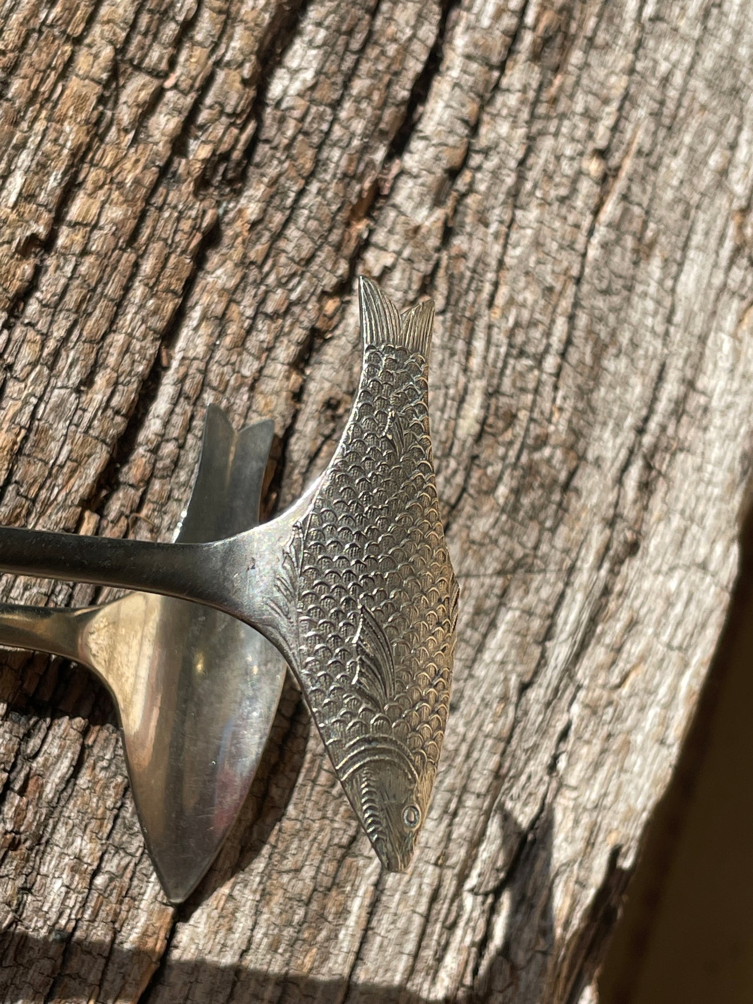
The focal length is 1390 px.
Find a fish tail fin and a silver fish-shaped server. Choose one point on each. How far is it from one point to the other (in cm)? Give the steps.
Fish tail fin: at (394, 321), depth ≈ 10.8 cm
Silver fish-shaped server: at (378, 589), depth ≈ 10.1 cm
Gap in the image plane ≈ 2.0 cm
Depth gap = 10.8 - 10.1 = 0.7 cm
Straight-line distance = √(gap in the image plane² + depth gap²) = √(2.0² + 0.7²) = 2.1 cm
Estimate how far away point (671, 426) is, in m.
0.145
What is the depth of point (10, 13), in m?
0.119
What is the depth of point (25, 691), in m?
0.114
